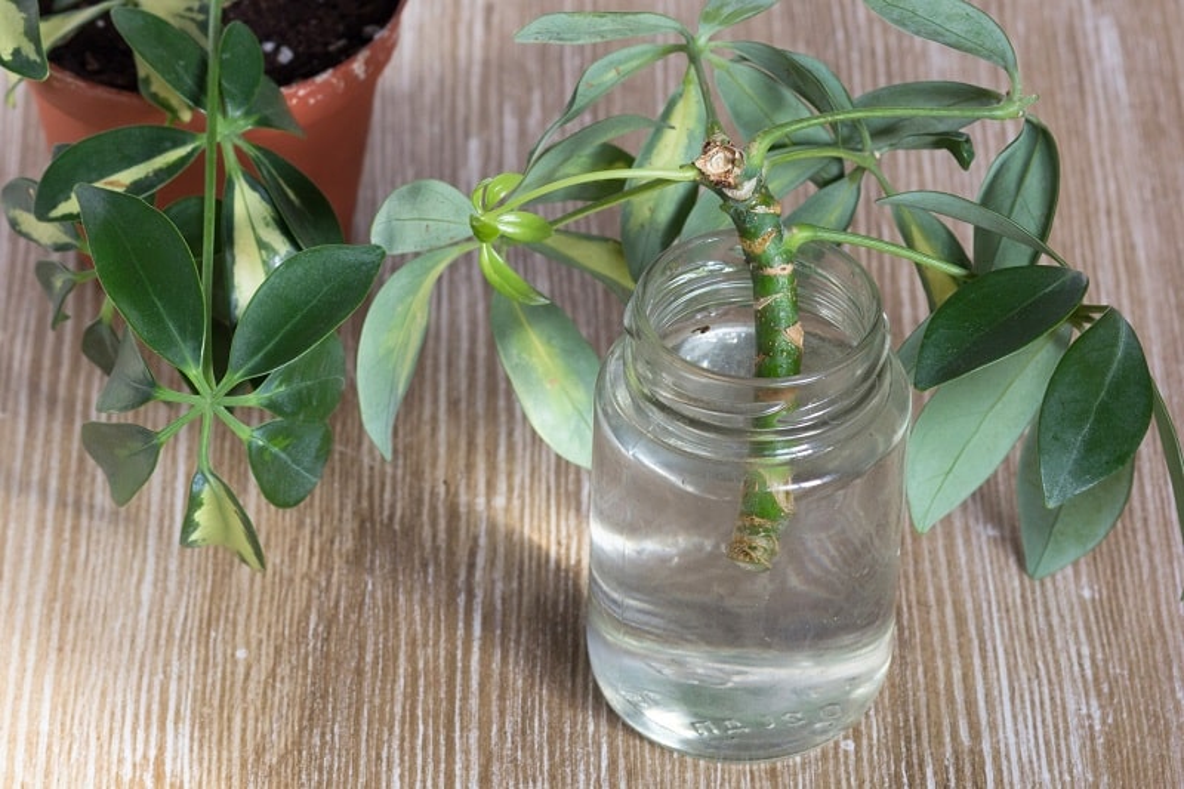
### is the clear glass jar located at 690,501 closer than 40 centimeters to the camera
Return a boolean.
false

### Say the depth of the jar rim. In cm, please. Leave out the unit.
57.8

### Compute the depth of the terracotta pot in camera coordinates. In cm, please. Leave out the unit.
66.4

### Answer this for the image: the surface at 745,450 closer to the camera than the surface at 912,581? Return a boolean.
true

